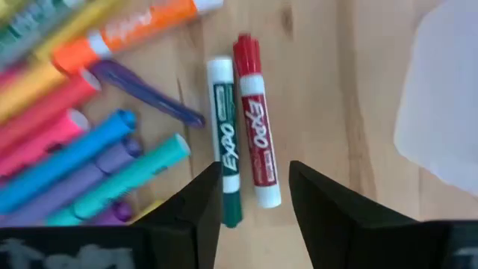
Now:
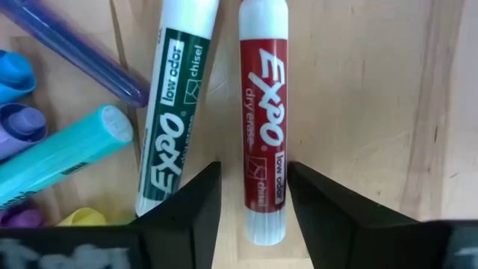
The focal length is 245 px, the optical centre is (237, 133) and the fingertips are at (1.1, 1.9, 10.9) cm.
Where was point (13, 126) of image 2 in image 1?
[129, 149]
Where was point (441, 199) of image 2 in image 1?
[373, 174]
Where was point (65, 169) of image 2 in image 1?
[154, 171]
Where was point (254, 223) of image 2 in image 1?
[258, 193]
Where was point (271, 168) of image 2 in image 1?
[263, 160]
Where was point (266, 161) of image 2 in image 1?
[259, 156]
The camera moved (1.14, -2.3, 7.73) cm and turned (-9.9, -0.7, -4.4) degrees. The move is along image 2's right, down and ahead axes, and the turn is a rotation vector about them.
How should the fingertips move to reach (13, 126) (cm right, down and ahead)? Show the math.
In image 1: (129, 149)
Lens distortion: small
Without the rotation = (129, 149) rotated by (9.9, 0.7, 4.4) degrees = (133, 98)
Disparity in x = 133 − 13 = 120 px
Pixels from centre = 133 − 237 = -104 px
Depth = (focal length × move right − pixels from centre × move ahead) ÷ disparity = (245 × 1.14 − (-104) × 7.73) ÷ 120 = (279.3 − (-803.92)) ÷ 120 = 1083.22 ÷ 120 = 9.0 cm
Right of the camera ≈ -8.4 cm
Down from the camera ≈ -0.2 cm
Offset = (right, down, depth) − fingertips = (-8.4, -0.2, 9.0) − (1.1, 1.9, 10.9) = (-9.5, -2.1, -1.9) cm
Is that point where the fingertips would close? no
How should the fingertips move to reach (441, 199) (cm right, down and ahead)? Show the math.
In image 1: (373, 174)
Lens distortion: small
Without the rotation = (373, 174) rotated by (9.9, 0.7, 4.4) degrees = (373, 142)
Disparity in x = 373 − 441 = -68 px
Pixels from centre = 373 − 237 = 136 px
Depth = (focal length × move right − pixels from centre × move ahead) ÷ disparity = (245 × 1.14 − 136 × 7.73) ÷ (-68) = (279.3 − 1051.28) ÷ (-68) = -771.98 ÷ (-68) = 11.4 cm
Right of the camera = (x − centre x) × depth ÷ focal length = (441 − 237) × 11.4 ÷ 245 = 9.5 cm
Down from the camera = (y − centre y) × depth ÷ focal length = (199 − 133) × 11.4 ÷ 245 = 3.1 cm
Offset = (right, down, depth) − fingertips = (9.5, 3.1, 11.4) − (1.1, 1.9, 10.9) = (8.4, 1.2, 0.5) cm
Is that point where the fingertips would close? no
